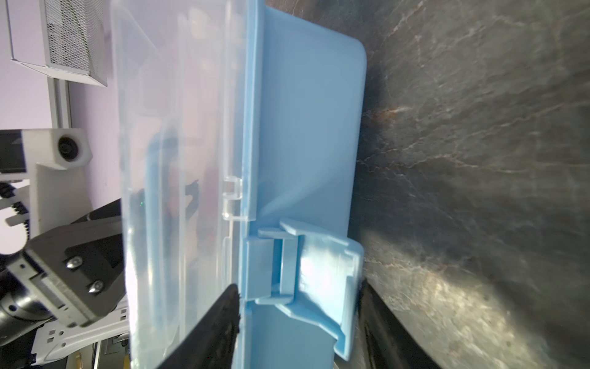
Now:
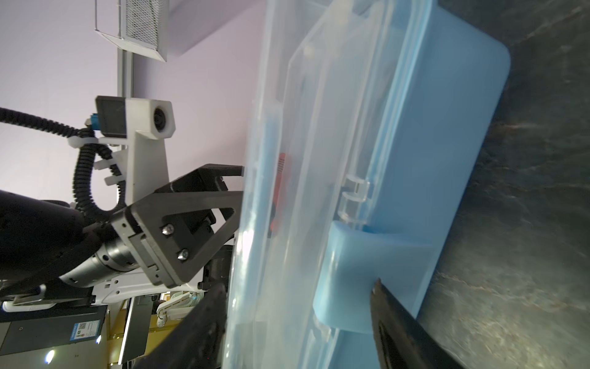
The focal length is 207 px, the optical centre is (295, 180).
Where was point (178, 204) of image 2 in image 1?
[81, 231]
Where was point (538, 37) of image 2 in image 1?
[400, 30]
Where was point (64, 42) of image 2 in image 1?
out of view
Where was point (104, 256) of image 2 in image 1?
[11, 307]
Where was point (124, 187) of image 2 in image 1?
[29, 225]
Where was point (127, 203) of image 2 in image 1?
[26, 240]
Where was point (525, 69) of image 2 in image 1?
[395, 58]
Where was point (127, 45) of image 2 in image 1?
[55, 72]
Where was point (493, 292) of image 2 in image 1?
[399, 267]
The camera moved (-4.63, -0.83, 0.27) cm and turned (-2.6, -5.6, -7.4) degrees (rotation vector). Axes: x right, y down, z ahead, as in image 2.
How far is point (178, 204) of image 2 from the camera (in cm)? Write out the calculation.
Match in image 1: (81, 231)
Lens distortion: small
With the camera's turn undone = (81, 231) rotated by (2.6, 5.6, 7.4) degrees = (117, 193)
Parallax in x = 117 - 178 = -61 px
Pixels from centre = 117 - 295 = -178 px
Depth = (focal length * move right - pixels from centre * move ahead) / parallax = (207 * (-4.63) - (-178) * 0.27) / (-61) = (-958.41 - (-48.06)) / (-61) = -910.35 / (-61) = 14.9 cm
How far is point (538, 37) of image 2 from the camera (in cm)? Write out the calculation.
Match in image 1: (400, 30)
Lens distortion: small, but non-square pixels can throw off triangulation
Depth by eye ≈ 11.3 cm
